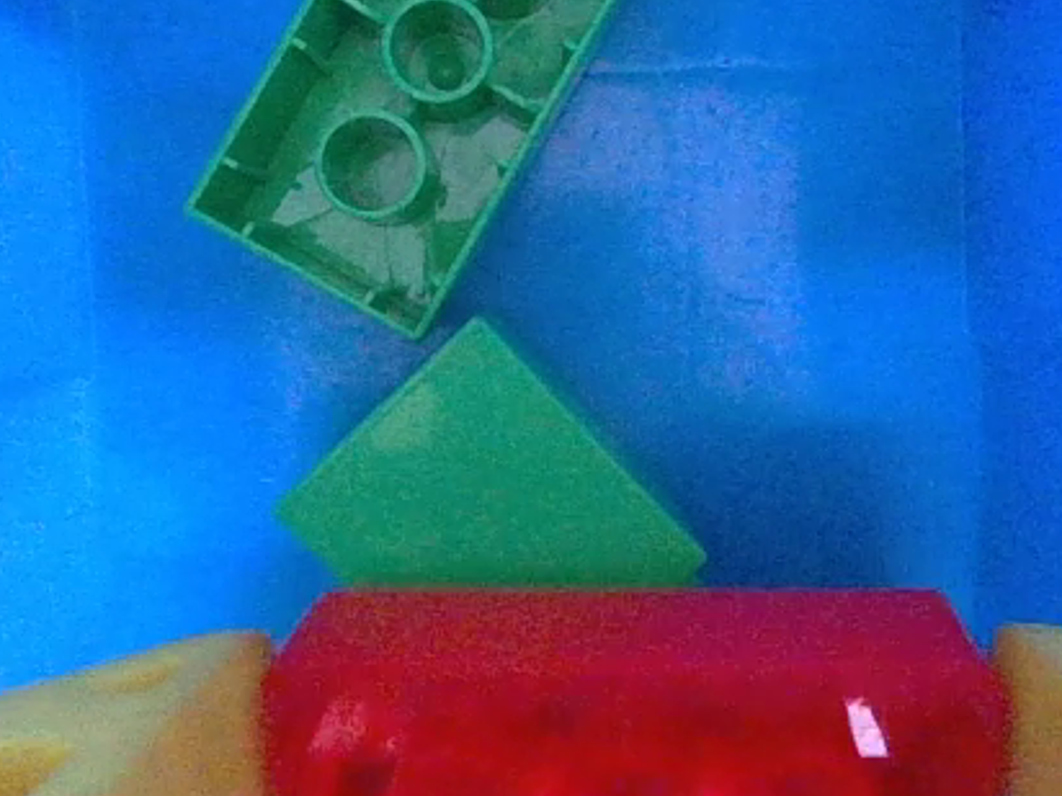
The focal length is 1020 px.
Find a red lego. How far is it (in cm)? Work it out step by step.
Location: (493, 756)
Edges: (266, 756), (1001, 756)
Size in the image = 1001 - 266 = 735 px
Actual size ~ 6.1 cm
Distance from the camera = focal length * actual size / size in the image = 1020 * 6.1 / 735 = 8.5 cm
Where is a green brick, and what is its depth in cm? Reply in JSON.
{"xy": [426, 65], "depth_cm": 13.5}
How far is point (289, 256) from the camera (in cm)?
12.4
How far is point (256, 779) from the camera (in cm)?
8.8
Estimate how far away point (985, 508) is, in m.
0.147
